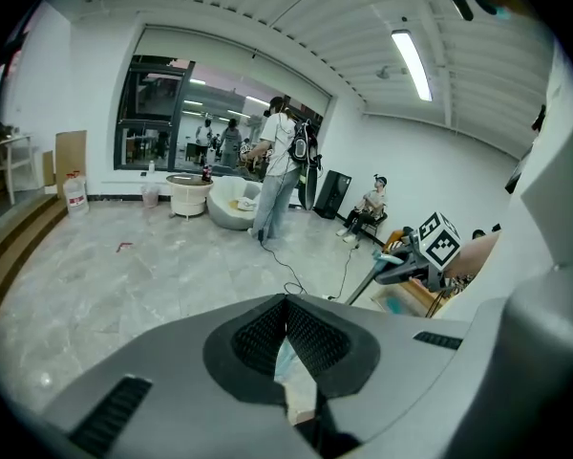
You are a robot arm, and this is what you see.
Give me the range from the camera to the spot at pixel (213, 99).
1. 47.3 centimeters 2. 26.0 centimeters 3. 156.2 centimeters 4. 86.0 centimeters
3. 156.2 centimeters
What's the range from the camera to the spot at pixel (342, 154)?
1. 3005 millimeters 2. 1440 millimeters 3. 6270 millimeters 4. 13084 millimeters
1. 3005 millimeters
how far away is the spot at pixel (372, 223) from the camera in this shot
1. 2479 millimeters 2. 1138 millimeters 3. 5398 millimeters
1. 2479 millimeters
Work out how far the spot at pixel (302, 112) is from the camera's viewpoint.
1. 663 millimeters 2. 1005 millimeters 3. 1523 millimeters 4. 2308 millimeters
4. 2308 millimeters
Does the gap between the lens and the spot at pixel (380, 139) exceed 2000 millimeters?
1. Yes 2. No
1. Yes
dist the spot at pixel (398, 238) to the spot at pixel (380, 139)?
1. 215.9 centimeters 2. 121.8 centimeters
1. 215.9 centimeters
